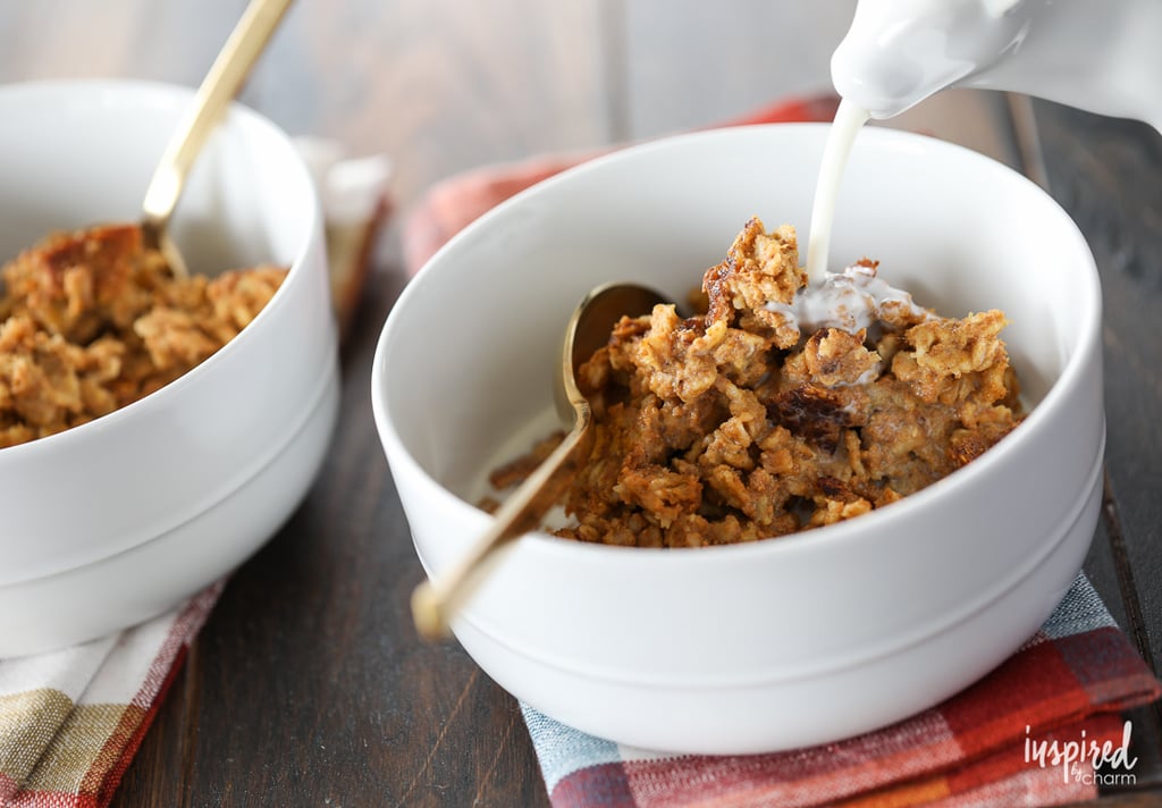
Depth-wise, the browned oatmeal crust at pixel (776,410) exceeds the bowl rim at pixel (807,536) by 78 mm.
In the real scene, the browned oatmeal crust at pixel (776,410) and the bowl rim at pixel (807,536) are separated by 81 mm, point to point.
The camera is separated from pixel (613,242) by 503 mm.
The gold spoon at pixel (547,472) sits 398 mm from the camera.
